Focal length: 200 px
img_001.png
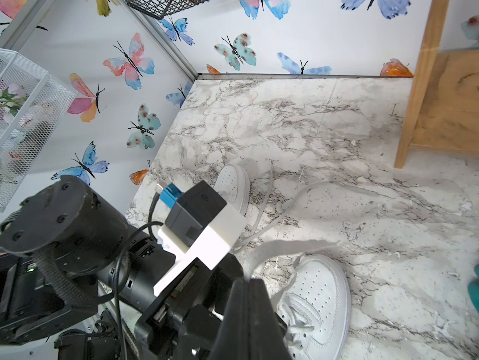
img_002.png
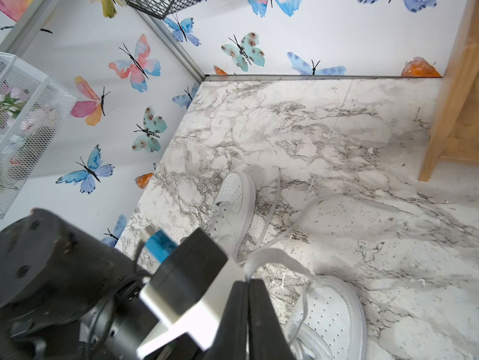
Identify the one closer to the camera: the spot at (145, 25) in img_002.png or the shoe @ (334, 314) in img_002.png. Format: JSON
{"value": "shoe @ (334, 314) in img_002.png"}
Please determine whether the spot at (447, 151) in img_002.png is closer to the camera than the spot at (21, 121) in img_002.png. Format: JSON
{"value": true}
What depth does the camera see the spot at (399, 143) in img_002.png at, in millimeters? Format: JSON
{"value_mm": 330}
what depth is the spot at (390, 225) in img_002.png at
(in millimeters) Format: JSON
{"value_mm": 298}
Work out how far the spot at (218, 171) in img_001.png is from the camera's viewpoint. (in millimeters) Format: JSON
{"value_mm": 536}
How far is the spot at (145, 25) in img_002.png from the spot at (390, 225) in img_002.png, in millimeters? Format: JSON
{"value_mm": 781}
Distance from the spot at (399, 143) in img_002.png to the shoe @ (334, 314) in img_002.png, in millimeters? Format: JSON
{"value_mm": 272}
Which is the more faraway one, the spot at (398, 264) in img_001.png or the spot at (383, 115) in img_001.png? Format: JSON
{"value": "spot at (383, 115) in img_001.png"}
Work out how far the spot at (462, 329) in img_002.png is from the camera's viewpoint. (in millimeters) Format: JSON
{"value_mm": 228}
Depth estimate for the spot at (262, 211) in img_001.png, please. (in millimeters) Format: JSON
{"value_mm": 432}
